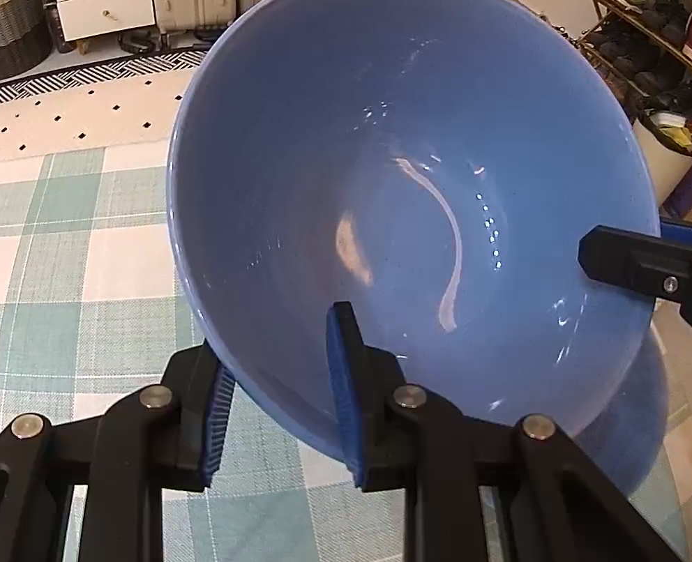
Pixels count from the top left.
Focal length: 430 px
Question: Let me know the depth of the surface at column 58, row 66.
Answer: Approximately 146.5 centimeters.

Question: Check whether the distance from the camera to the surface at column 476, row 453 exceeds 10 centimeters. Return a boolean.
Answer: False

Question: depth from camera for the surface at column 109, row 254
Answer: Around 40.7 centimeters.

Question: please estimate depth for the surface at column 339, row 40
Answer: I'd say 15.7 centimeters.

